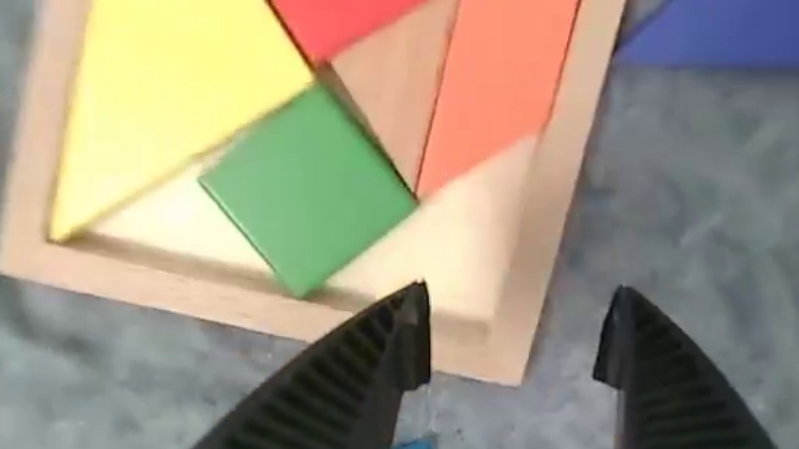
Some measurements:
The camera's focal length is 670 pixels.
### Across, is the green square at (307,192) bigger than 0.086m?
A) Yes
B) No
B

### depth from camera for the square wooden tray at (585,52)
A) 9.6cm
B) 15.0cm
B

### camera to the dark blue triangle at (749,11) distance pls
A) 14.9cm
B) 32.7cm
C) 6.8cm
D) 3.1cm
A

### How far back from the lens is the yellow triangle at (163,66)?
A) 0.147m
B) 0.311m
A

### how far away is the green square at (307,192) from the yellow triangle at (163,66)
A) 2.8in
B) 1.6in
B

